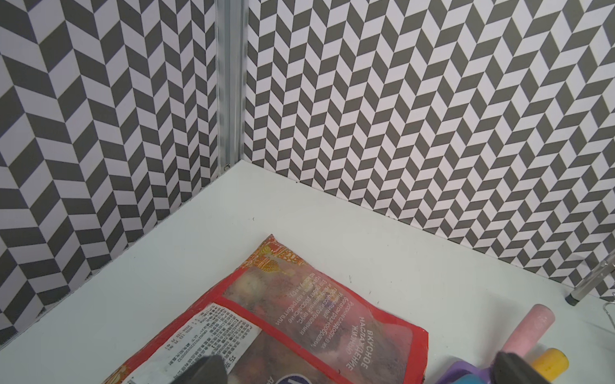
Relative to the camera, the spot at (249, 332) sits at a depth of 0.247 metres.
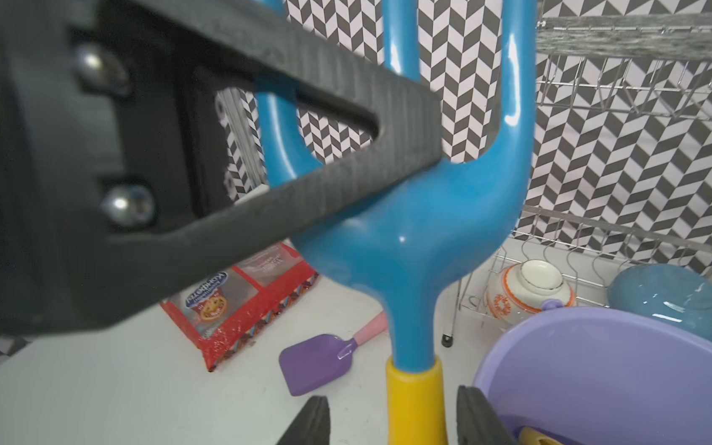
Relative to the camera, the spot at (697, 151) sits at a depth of 0.370 metres.
